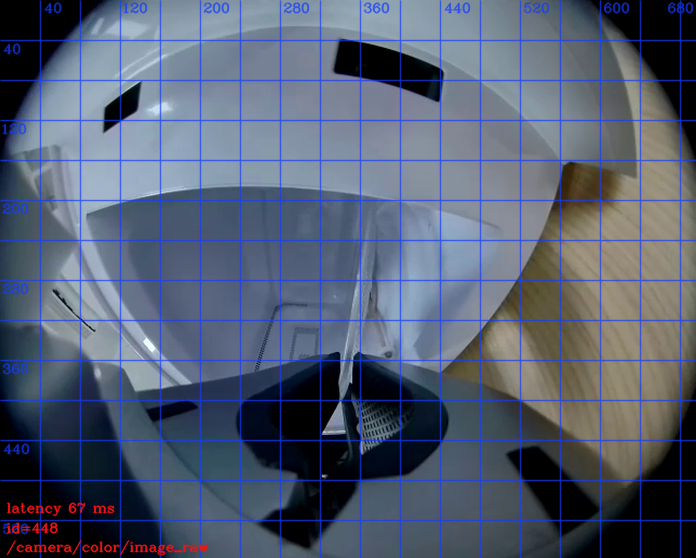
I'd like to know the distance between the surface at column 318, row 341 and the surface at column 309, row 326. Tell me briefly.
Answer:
It's about 4.2 cm.
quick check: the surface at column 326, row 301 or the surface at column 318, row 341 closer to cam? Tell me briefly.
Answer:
Closer: the surface at column 318, row 341
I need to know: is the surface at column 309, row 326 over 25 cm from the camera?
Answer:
Yep
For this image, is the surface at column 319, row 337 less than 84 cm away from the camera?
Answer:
Yep
